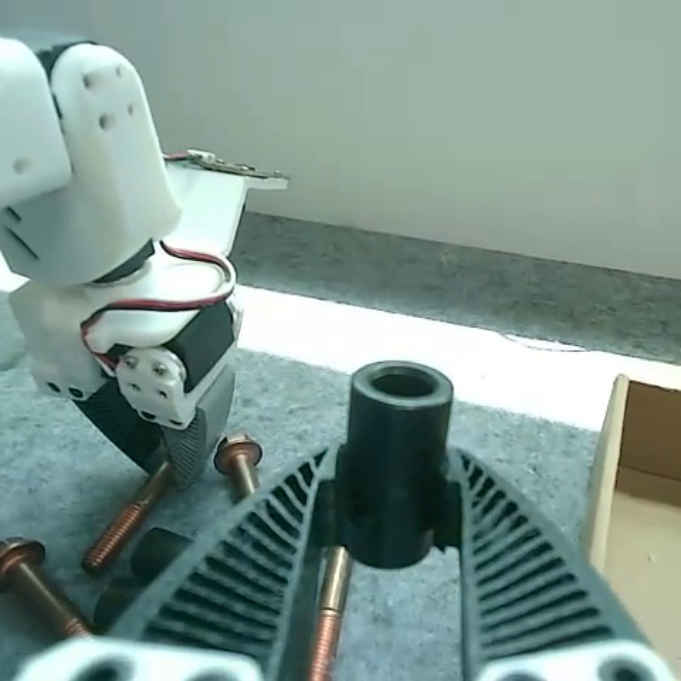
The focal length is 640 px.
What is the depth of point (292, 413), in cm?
32.0
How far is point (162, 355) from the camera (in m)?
0.210
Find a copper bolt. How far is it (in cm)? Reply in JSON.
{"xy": [117, 535], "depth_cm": 24.6}
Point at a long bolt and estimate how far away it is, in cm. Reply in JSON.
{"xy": [338, 573], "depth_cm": 23.4}
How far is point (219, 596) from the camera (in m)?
0.084
